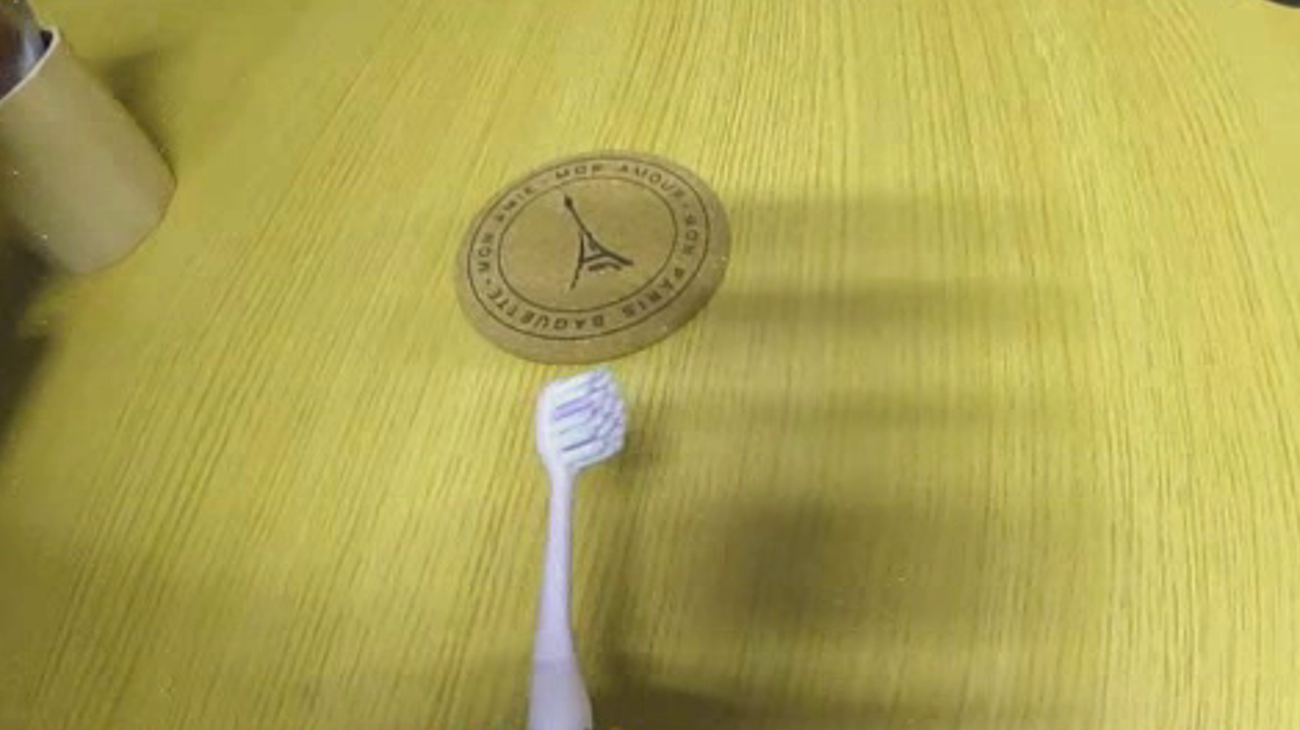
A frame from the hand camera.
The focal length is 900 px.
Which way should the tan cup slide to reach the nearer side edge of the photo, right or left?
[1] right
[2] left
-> 2
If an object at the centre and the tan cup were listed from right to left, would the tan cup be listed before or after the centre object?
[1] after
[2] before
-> 1
